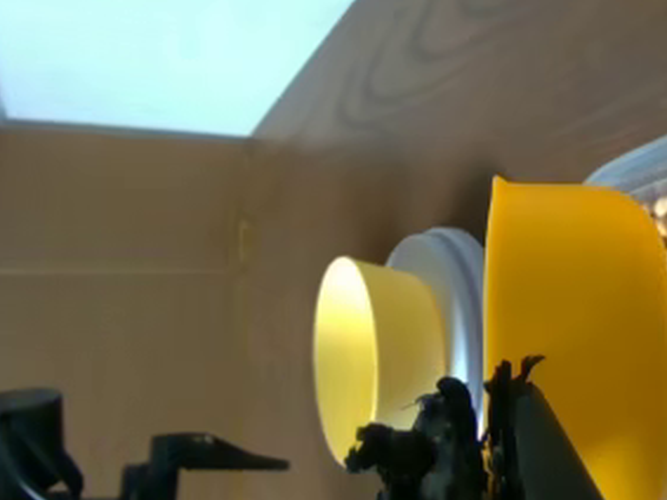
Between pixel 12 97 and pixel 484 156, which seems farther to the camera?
pixel 12 97

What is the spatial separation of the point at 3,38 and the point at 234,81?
0.851 feet

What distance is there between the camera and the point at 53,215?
120.0 centimetres

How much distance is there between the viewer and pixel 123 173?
1.231 meters

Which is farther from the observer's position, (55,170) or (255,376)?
(55,170)

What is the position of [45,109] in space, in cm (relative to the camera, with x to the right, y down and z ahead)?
(-41.0, -20.7, 117.5)

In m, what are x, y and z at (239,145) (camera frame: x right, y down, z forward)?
(-0.148, -0.172, 1.276)

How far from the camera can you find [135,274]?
48.11 inches

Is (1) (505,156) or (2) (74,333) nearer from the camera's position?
(1) (505,156)

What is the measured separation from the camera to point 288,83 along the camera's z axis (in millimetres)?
1000

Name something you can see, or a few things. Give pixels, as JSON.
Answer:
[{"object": "bowl", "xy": [371, 359]}]

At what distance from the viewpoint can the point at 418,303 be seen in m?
0.436

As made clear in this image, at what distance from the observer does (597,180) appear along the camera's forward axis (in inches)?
9.30

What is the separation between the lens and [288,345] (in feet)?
3.133

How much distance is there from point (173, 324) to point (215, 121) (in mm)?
314

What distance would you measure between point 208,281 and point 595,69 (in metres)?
0.953

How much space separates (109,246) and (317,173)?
485mm

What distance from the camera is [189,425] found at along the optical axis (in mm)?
1218
